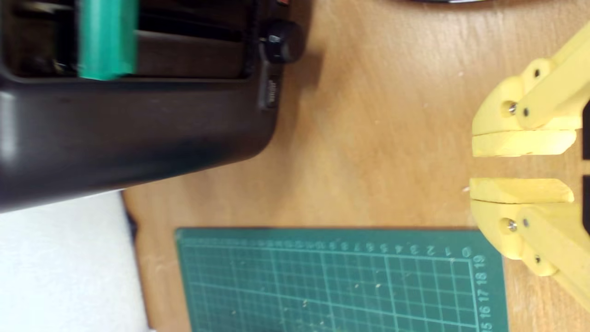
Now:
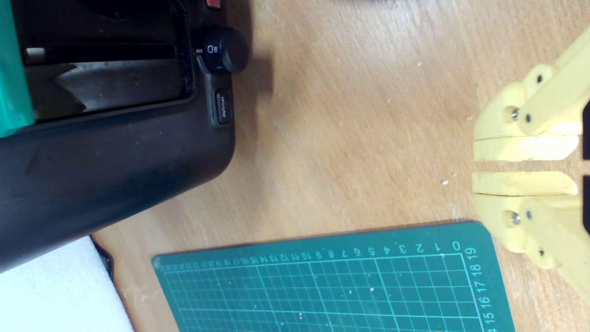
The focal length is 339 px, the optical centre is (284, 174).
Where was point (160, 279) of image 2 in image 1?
[178, 251]
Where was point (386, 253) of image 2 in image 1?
[397, 252]
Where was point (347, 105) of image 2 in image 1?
[385, 106]
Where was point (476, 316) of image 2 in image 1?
[474, 325]
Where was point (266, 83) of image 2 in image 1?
[313, 77]
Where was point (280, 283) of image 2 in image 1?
[291, 269]
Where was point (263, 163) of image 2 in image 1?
[296, 151]
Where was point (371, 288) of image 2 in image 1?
[377, 285]
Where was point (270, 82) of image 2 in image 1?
[317, 77]
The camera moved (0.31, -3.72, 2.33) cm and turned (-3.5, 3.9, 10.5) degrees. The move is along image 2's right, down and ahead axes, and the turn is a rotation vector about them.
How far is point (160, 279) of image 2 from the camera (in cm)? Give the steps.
Same point in image 1: (178, 251)
Lens distortion: small
Without the rotation = (178, 251) rotated by (3.5, -3.9, -10.5) degrees = (168, 251)
Disparity in y = 251 - 279 = -28 px
Pixels from centre = 251 - 174 = 77 px
Depth = (focal length · move down - pixels from centre · move ahead) / disparity = (339 · (-3.72) - 77 · 2.33) / (-28) = (-1261.08 - 179.41) / (-28) = -1440.49 / (-28) = 51.4 cm
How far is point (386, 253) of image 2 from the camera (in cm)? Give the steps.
Same point in image 1: (397, 252)
Lens distortion: small
Without the rotation = (397, 252) rotated by (3.5, -3.9, -10.5) degrees = (381, 210)
Disparity in y = 210 - 253 = -43 px
Pixels from centre = 210 - 174 = 36 px
Depth = (focal length · move down - pixels from centre · move ahead) / disparity = (339 · (-3.72) - 36 · 2.33) / (-43) = (-1261.08 - 83.88) / (-43) = -1344.96 / (-43) = 31.3 cm
